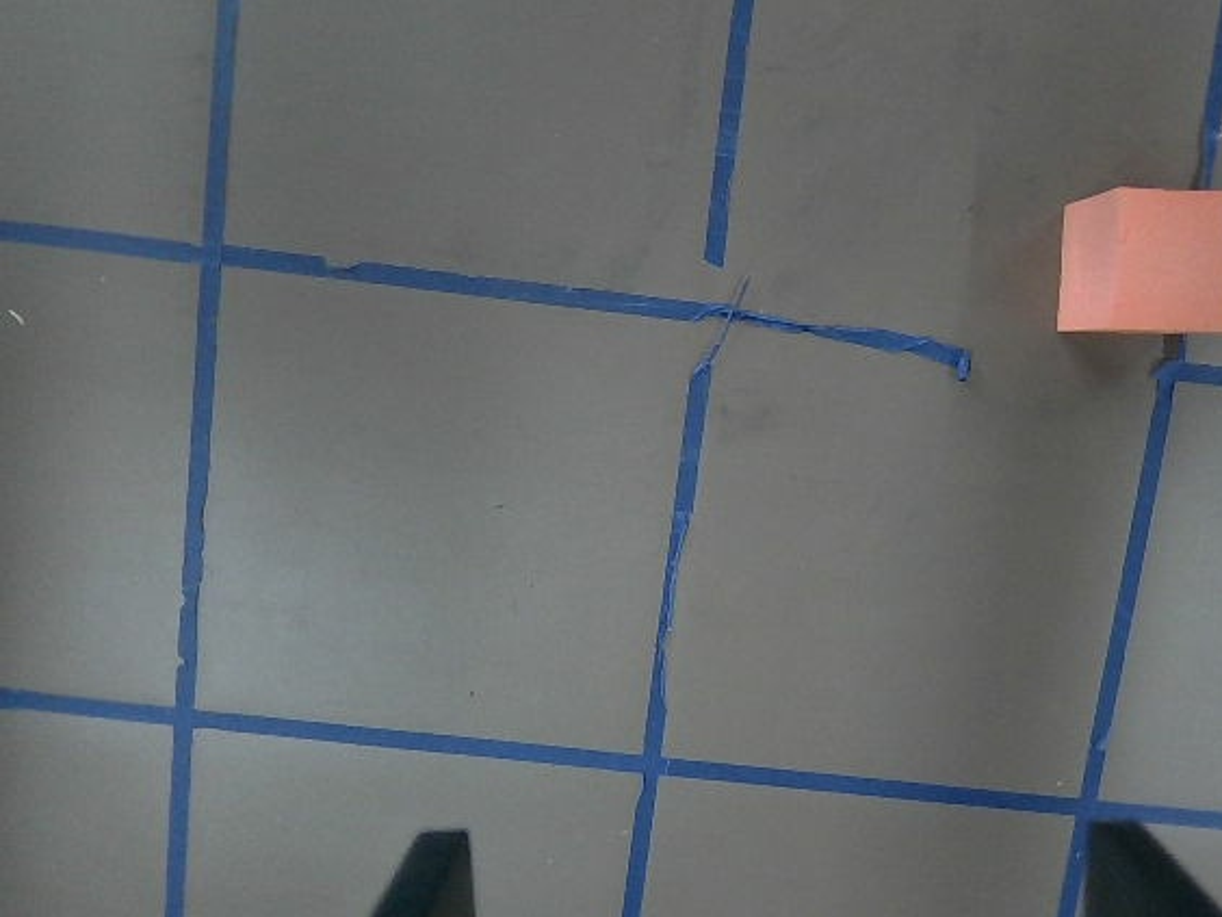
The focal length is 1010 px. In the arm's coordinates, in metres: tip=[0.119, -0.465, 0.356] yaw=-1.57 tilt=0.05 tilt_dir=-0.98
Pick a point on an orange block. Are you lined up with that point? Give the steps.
Orange block: pixel (1153, 261)
Spot straight below the gripper: (699, 548)
Error right in the image ≈ 0.201 m
Error up in the image ≈ 0.131 m
Image right, in the arm's axes = (cos(yaw), sin(yaw)) = (cos(-1.57), sin(-1.57)) = (0.001, -1.000)
Image up, in the arm's axes = (-sin(yaw), cos(yaw)) = (1.000, 0.001)
Move = error right × image right + error up × image up = 0.201 × (0.001, -1.000) + 0.131 × (1.000, 0.001) = (0.131, -0.201) m
Goal = tip + move = (0.119, -0.465) + (0.131, -0.201) = (0.250, -0.666) m
Length of the move = √(0.131² + (-0.201)²) = 0.240 m
Lined up (within 0.02 m)? 0.240 ≥ 0.02, so no
